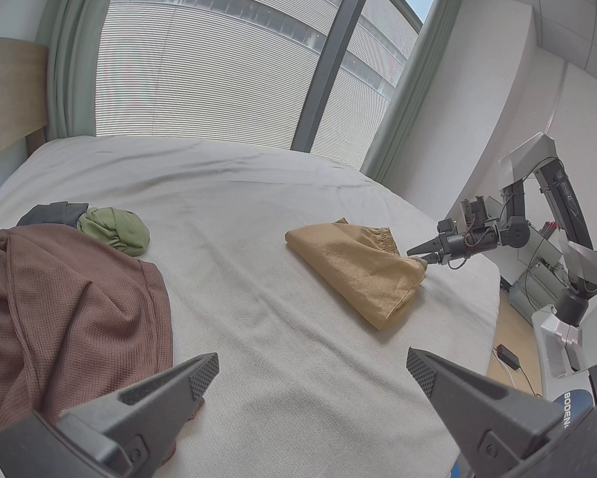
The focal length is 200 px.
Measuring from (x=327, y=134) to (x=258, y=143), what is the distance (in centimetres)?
56.3

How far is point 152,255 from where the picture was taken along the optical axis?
0.918ft

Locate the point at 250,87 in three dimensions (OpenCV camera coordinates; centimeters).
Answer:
(-31.0, -96.5, 110.9)

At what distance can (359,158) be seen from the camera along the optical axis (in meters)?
1.873

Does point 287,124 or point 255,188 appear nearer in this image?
point 255,188

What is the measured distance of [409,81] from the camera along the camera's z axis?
56.07 inches

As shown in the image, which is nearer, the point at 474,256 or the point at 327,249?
the point at 327,249

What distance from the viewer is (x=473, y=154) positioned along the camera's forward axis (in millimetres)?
1418

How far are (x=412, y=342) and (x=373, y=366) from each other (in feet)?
0.345

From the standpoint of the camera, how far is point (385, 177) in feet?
6.601

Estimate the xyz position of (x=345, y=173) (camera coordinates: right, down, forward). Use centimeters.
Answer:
(30.0, -42.8, 126.3)

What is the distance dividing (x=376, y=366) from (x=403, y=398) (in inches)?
2.31

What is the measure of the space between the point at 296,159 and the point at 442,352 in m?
1.135

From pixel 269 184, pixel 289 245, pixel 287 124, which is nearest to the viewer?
pixel 289 245

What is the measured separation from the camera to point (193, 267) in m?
0.289

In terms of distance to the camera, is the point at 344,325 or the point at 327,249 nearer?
the point at 344,325

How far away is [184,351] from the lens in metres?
0.187

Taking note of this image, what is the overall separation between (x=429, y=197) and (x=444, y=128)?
2.345 feet

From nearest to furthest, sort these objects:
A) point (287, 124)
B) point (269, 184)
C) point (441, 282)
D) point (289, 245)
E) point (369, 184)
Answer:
1. point (289, 245)
2. point (441, 282)
3. point (269, 184)
4. point (369, 184)
5. point (287, 124)

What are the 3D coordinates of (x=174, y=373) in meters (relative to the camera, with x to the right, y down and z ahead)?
(-0.049, 0.051, 0.062)

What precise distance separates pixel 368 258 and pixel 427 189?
195.4 centimetres

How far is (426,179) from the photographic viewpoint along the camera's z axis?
179.4 centimetres

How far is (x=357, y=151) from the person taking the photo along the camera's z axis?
180.2 centimetres
